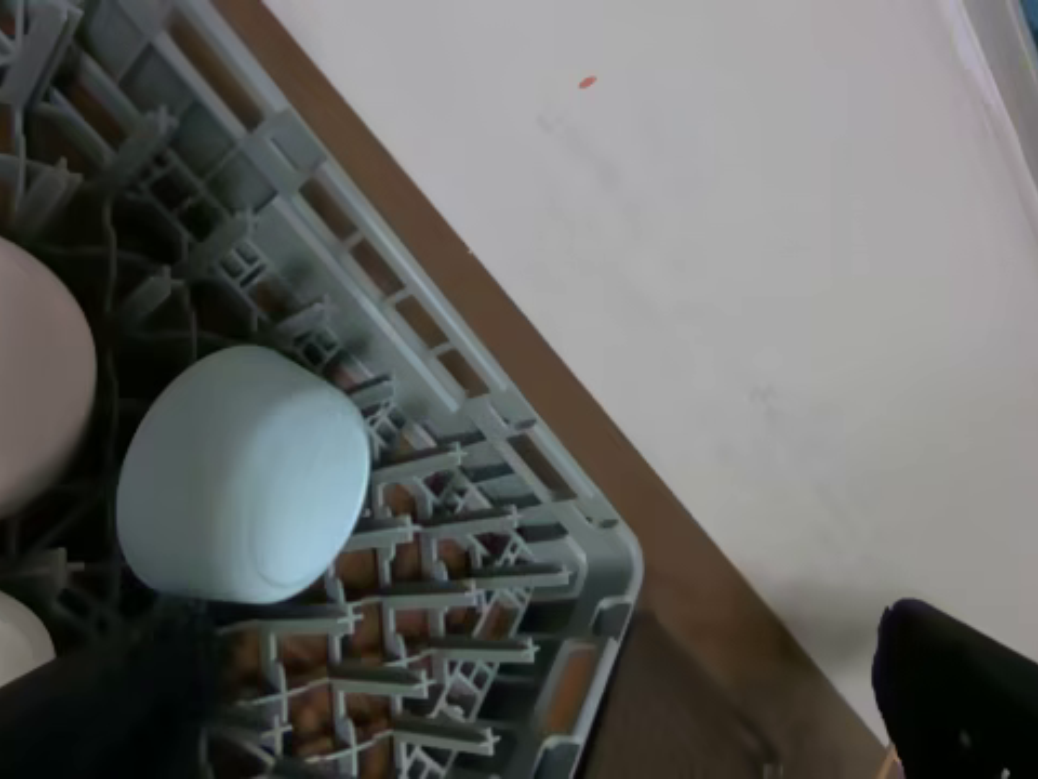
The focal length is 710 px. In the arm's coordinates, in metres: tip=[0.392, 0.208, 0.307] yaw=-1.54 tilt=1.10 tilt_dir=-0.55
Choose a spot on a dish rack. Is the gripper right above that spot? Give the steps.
Dish rack: at (85, 126)
Spot straight below the gripper: (1, 655)
Offset right in the picture ≈ -0.029 m, ignoring height (the point only appears right of the landing spot because of the viewpoint)
Offset up in the picture ≈ 0.253 m
Picture right, in the arm's axes = (cos(yaw), sin(yaw)) = (cos(-1.54), sin(-1.54)) = (0.031, -1.000)
Picture up, in the arm's axes = (-sin(yaw), cos(yaw)) = (1.000, 0.031)
Move = offset right × picture right + offset up × picture up = -0.029 × (0.031, -1.000) + 0.253 × (1.000, 0.031) = (0.252, 0.037) m
New position = tip + move = (0.392, 0.208) + (0.252, 0.037) = (0.644, 0.245) m
Distance to move = √(0.252² + 0.037²) = 0.255 m
Lined up (within 0.02 m)? 0.255 ≥ 0.02, so no
